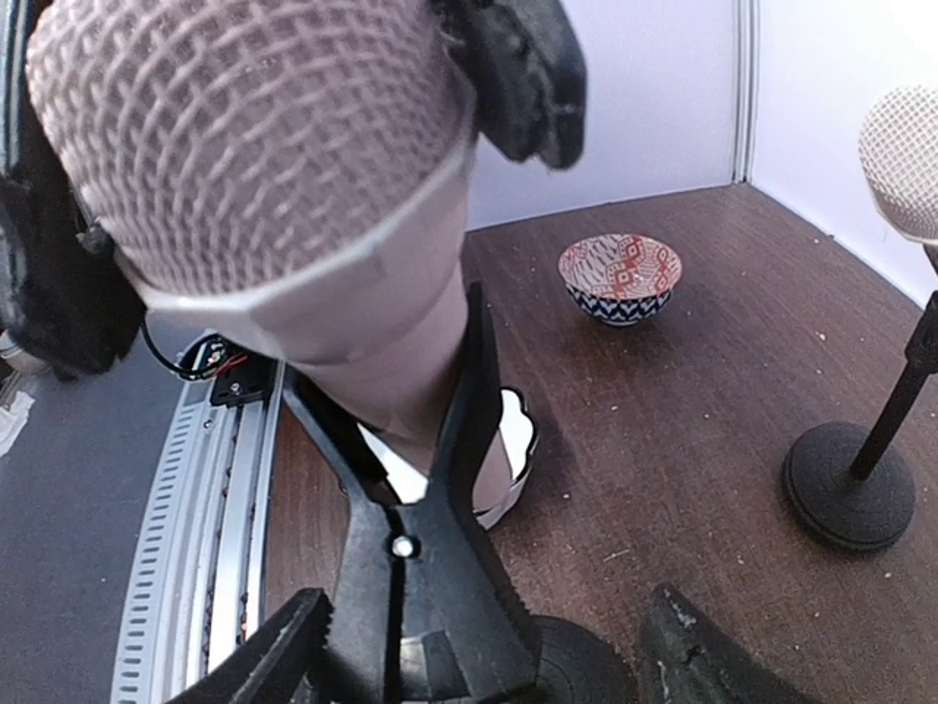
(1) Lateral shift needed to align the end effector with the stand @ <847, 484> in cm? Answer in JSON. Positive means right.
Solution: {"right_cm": 25.5}
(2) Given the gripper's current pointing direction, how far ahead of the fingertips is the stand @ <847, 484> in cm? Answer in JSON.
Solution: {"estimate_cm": 14.7}
